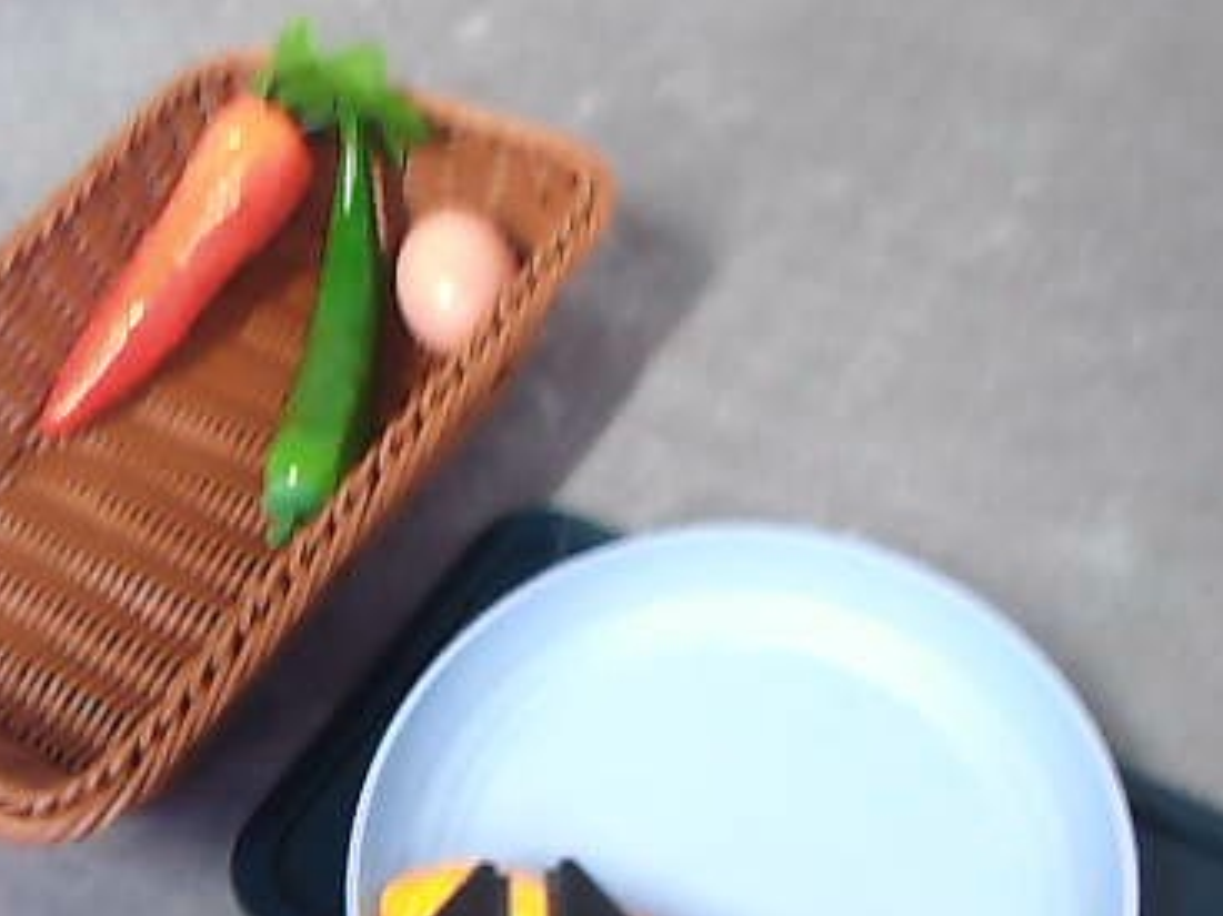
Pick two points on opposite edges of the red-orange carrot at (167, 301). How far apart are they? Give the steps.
Physical size ≈ 13.0 cm
Edge pixels: (95, 418), (284, 112)
Size in pixels = √((284 - 95)² + (418 - 112)²) = 360 px
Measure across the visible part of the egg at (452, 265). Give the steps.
Physical size ≈ 4.7 cm
Edge pixels: (407, 326), (487, 220)
Size in pixels = √((487 - 407)² + (326 - 220)²) = 133 px
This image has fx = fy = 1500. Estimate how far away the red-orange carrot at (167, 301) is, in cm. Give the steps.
Distance = focal length · physical size / size in pixels = 1500 · 13.0 / 360 = 54.2 cm
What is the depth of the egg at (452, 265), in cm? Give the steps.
Distance = focal length · physical size / size in pixels = 1500 · 4.7 / 133 = 53.0 cm
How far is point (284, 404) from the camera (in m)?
0.538
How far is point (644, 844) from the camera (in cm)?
42.0
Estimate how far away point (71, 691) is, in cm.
47.8
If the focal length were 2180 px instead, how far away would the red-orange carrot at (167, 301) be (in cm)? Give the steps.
Distance = focal length · physical size / size in pixels = 2180 · 13.0 / 360 = 78.7 cm
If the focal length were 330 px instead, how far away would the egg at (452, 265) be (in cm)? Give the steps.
Distance = focal length · physical size / size in pixels = 330 · 4.7 / 133 = 11.7 cm
